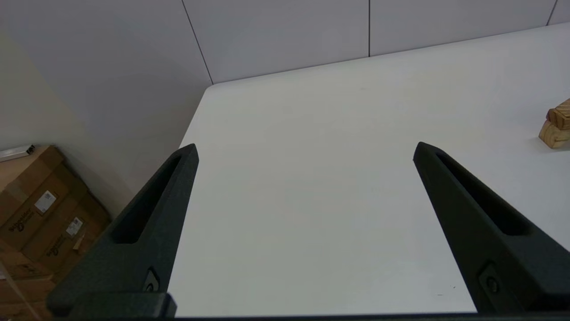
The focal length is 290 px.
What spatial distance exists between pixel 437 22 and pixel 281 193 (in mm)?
565

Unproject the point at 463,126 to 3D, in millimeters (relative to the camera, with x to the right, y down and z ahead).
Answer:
(272, -59, 445)

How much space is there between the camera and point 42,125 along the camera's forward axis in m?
0.866

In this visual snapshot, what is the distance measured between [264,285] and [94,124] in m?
0.762

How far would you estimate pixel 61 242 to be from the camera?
35.94 inches

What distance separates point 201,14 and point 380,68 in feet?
1.358

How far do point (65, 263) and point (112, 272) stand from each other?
1132 millimetres

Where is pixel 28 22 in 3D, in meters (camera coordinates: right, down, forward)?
(-0.574, -0.313, 0.628)

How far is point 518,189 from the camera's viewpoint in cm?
34.3

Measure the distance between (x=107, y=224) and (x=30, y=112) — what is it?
0.485 meters

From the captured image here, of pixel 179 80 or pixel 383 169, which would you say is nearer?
pixel 383 169

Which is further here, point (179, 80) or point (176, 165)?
point (179, 80)

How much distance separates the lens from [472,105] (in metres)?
0.483

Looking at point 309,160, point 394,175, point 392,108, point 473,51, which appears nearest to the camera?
point 394,175

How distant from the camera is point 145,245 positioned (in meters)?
0.073

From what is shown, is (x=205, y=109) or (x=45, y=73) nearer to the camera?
(x=205, y=109)

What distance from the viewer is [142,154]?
0.877 meters

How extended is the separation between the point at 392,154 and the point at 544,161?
0.187 metres

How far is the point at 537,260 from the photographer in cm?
6.7

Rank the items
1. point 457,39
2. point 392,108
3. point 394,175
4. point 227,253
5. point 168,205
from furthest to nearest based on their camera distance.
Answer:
point 457,39 → point 392,108 → point 394,175 → point 227,253 → point 168,205

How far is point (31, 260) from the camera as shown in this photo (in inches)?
32.17

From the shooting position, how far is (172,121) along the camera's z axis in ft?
2.633

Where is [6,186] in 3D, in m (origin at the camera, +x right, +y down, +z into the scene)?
(-0.771, 0.059, 0.776)
